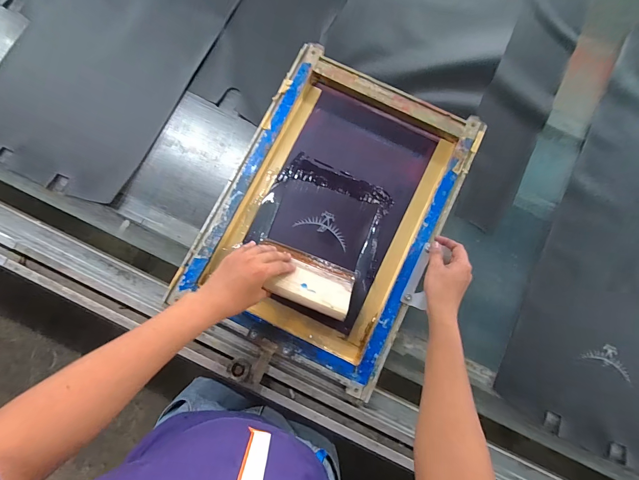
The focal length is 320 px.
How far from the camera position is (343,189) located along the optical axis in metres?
0.616

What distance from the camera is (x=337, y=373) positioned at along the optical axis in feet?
1.802

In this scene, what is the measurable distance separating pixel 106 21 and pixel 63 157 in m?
0.288

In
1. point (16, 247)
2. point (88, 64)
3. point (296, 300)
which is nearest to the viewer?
point (296, 300)

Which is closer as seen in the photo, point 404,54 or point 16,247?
point 16,247

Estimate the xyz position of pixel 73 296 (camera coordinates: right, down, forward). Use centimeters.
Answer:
(-43.5, 10.0, 56.1)

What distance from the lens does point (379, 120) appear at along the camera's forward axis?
0.632 metres

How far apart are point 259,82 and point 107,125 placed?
0.309m

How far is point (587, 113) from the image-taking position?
0.630 metres

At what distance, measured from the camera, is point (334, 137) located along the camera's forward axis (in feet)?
2.058

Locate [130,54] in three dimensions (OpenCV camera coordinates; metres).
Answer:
(-0.379, -0.372, 0.636)

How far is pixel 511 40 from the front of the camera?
0.636 metres

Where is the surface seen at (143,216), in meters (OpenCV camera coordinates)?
(-0.336, -0.044, 0.607)

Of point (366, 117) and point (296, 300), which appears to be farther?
point (366, 117)

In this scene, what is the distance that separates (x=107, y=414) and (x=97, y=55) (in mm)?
666

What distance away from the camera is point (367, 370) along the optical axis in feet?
1.783

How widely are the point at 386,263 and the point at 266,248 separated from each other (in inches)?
9.04

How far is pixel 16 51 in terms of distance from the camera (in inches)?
24.93

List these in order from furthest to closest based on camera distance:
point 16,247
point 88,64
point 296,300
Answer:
point 88,64 → point 16,247 → point 296,300

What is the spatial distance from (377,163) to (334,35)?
289 millimetres

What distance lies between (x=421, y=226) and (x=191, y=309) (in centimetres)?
41.0

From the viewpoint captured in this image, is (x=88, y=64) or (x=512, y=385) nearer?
(x=512, y=385)

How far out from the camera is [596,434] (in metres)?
0.564
